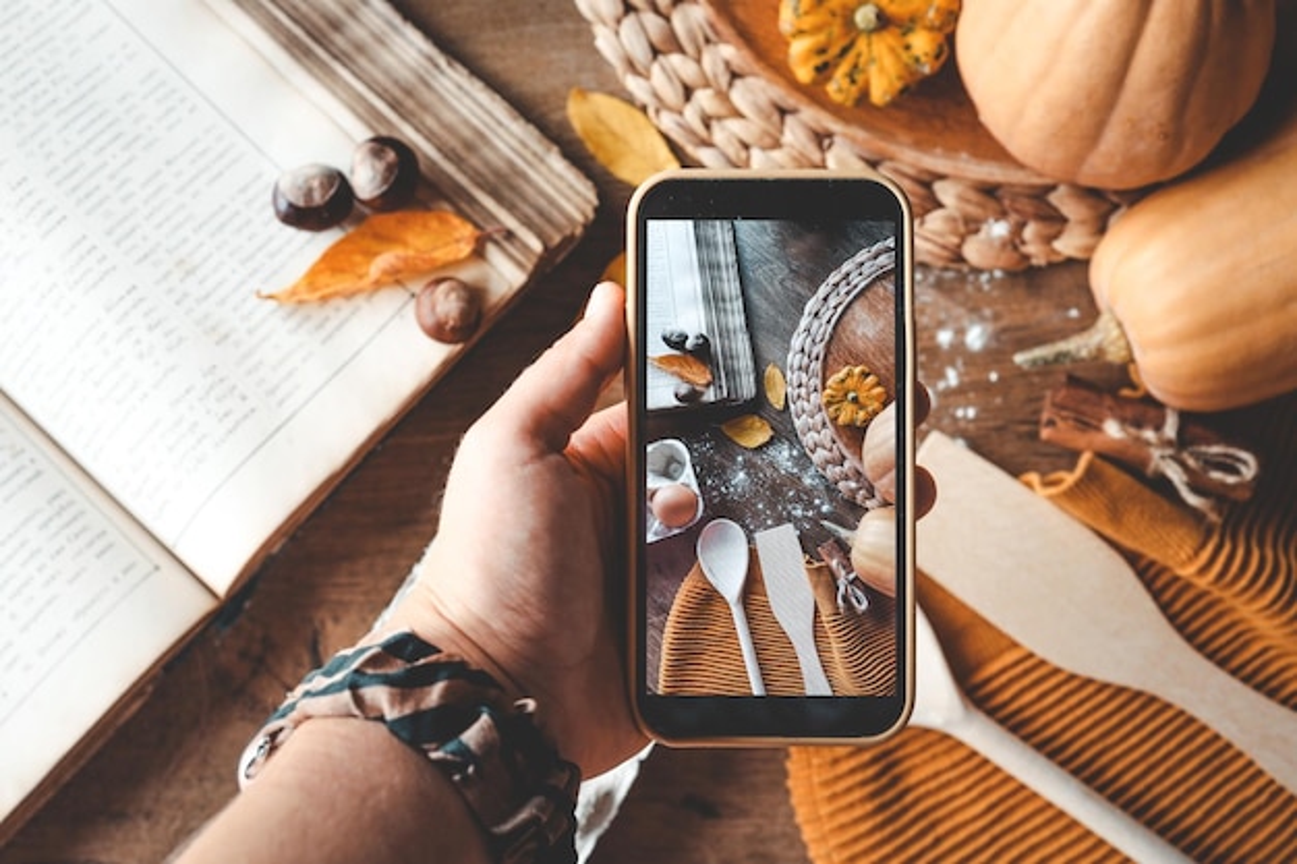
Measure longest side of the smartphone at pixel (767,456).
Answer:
roughly 0.157 m
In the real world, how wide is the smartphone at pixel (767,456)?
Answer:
roughly 0.079 m
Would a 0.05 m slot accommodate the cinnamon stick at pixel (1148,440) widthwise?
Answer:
yes
